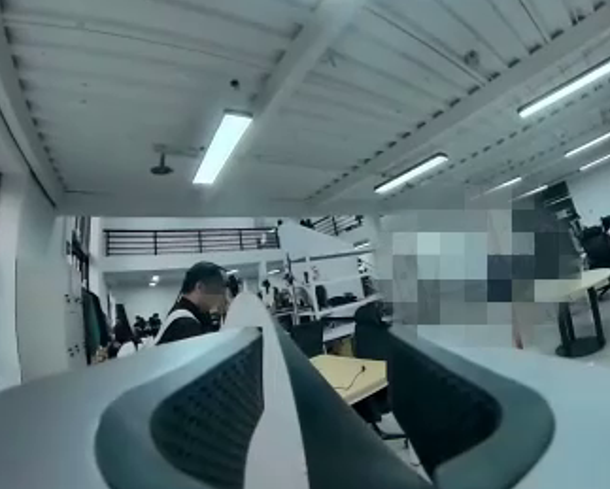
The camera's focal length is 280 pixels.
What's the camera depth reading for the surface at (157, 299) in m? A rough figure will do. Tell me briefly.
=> Close to 5.7 m.
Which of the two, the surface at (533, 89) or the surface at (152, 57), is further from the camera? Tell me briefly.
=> The surface at (533, 89) is the more distant one.
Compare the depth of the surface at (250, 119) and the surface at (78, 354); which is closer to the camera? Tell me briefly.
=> Pretty sure it's the surface at (250, 119).
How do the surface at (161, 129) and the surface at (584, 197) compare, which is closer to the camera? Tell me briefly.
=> The nearer one is the surface at (161, 129).
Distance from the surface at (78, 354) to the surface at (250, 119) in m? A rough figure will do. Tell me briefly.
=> My estimate is 2.6 m.
